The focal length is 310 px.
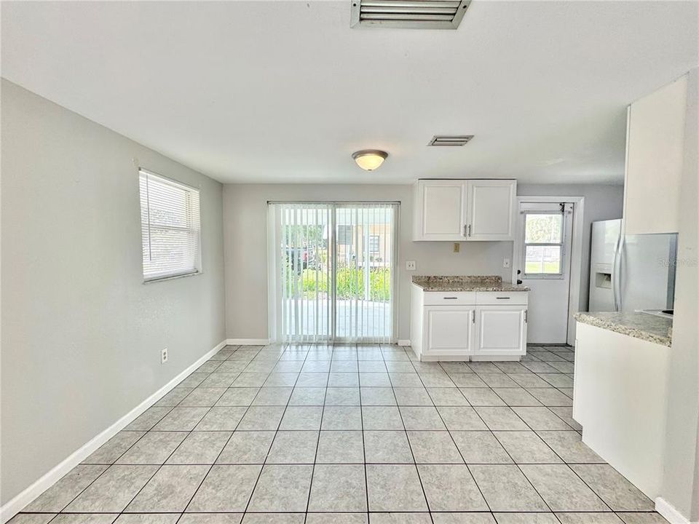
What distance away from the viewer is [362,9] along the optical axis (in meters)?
1.07

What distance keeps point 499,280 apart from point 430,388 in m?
1.97

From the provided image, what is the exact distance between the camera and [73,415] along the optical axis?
6.30 ft

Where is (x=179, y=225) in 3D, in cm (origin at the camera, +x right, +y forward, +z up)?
(-173, 312, 37)

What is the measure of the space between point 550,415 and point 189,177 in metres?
4.09

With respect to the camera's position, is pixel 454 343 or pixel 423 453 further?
pixel 454 343

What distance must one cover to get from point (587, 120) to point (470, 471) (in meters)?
2.36

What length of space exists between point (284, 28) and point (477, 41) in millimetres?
760

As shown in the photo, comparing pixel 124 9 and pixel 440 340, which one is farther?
pixel 440 340

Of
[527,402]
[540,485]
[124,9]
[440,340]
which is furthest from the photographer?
[440,340]

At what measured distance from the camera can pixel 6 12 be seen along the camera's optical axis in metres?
1.08

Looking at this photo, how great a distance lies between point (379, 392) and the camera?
292 centimetres

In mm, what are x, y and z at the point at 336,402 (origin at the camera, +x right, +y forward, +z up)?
(-120, 2738, -1251)

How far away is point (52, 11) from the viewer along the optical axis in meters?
1.08

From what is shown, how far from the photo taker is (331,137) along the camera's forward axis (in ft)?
7.62

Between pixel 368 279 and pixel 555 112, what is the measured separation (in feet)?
9.21

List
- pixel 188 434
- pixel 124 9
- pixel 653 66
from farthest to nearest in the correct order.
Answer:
pixel 188 434
pixel 653 66
pixel 124 9

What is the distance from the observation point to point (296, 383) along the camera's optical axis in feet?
10.2

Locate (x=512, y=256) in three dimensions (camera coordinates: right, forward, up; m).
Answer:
(2.23, 4.20, 0.07)

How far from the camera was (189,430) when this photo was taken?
2.32 m

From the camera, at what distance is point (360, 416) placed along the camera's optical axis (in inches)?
98.5

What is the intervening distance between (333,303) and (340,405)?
171cm

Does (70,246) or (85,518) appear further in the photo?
(70,246)
